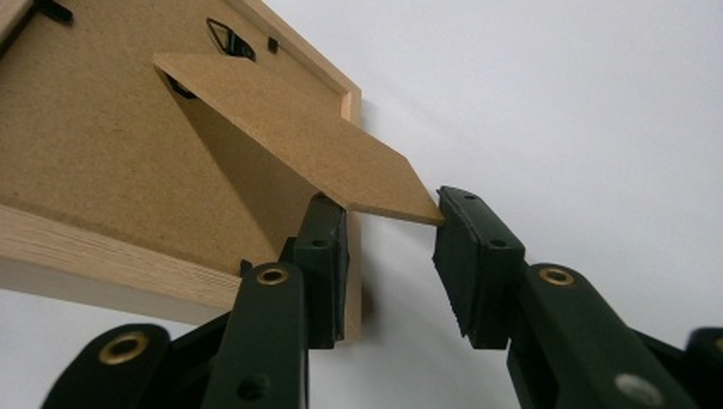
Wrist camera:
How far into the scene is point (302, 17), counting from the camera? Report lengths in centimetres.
About 24.8 centimetres.
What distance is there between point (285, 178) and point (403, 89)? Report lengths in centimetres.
About 9.4 centimetres.
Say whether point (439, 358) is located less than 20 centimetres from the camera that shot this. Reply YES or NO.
YES.
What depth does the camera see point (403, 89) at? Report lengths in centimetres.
About 19.7 centimetres.
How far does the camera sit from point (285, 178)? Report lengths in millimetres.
About 136 millimetres.
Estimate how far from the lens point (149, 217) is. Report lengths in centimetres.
About 9.1 centimetres.
